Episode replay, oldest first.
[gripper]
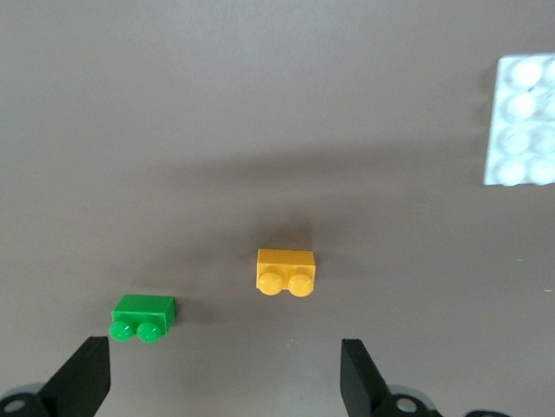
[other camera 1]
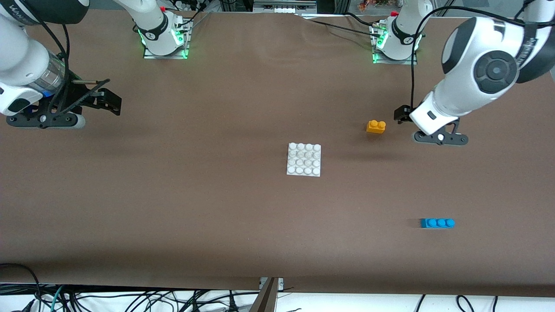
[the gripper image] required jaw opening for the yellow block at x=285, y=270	6 centimeters.
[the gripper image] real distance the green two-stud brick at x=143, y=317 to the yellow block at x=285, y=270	17 centimeters.
